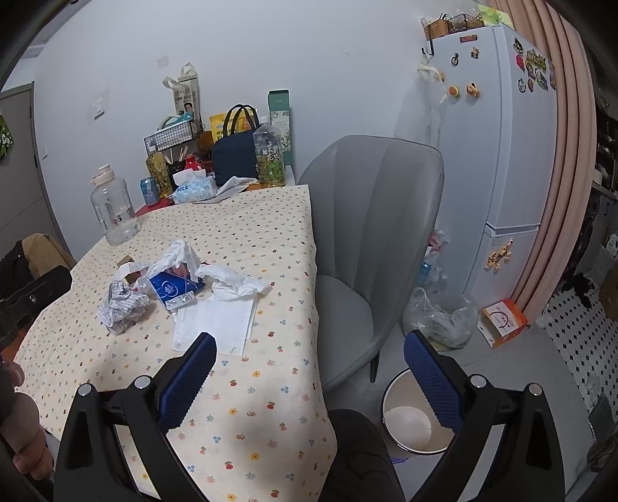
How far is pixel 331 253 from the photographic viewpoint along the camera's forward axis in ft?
2.554

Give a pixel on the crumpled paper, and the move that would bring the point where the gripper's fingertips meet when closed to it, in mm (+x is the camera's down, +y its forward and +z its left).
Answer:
[123,307], offset (22, 121, 257)

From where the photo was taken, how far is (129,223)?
524mm

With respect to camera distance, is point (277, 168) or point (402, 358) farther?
point (402, 358)

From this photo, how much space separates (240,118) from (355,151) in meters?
0.487

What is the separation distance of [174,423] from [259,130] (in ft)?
2.411

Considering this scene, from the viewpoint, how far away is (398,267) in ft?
1.644

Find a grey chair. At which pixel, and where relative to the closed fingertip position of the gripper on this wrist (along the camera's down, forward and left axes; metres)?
(366,216), offset (-0.174, 0.517, -0.161)

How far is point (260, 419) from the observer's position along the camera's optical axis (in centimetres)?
18.0

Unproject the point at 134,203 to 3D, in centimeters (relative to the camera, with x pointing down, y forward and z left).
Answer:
(-35.6, 106.8, 100.9)

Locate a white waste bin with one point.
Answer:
(409,419)

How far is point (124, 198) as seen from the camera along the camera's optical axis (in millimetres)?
495

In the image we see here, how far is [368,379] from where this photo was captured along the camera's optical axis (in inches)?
35.84

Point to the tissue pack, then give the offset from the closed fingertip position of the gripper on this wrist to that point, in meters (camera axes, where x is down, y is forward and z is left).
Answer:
(170,287), offset (-0.005, 0.163, 0.195)

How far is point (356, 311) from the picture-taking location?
671 mm

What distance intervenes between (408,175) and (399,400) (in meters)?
0.638

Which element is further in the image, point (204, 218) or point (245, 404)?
point (204, 218)

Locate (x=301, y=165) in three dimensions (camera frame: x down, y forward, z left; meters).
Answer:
(-0.482, 1.088, 0.035)

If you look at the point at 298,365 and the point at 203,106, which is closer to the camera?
the point at 298,365

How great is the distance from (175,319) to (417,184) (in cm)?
51.8

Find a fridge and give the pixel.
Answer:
(498, 147)

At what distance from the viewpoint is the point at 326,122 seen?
38.21 inches

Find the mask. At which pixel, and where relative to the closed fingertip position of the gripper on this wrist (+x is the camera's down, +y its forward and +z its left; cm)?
[216, 322], offset (3.4, 14.3, 11.5)
